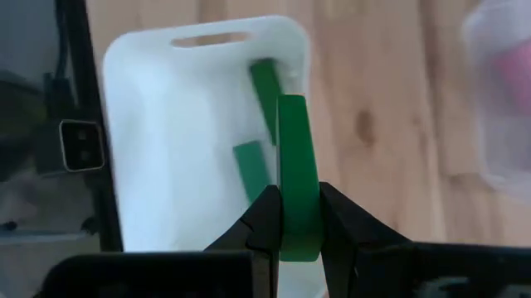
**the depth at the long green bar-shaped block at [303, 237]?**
Approximately 8 centimetres.

